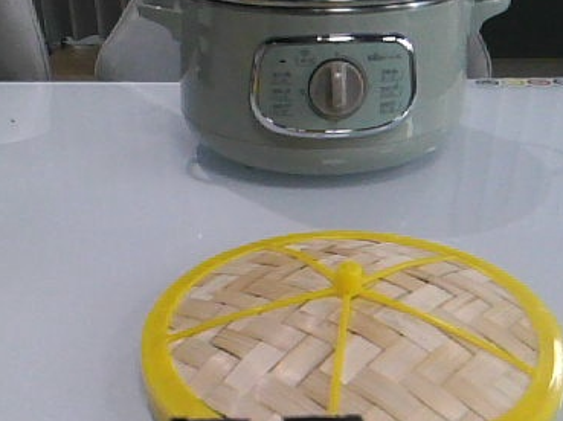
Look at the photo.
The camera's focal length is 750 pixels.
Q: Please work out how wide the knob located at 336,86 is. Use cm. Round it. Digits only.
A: 4
